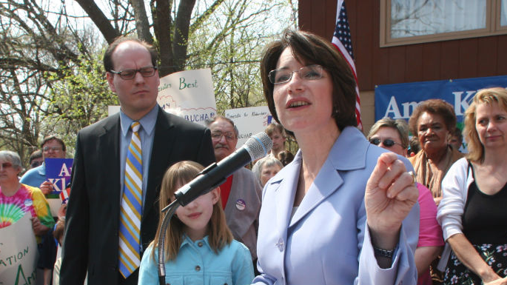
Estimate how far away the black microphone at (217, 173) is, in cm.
134.6
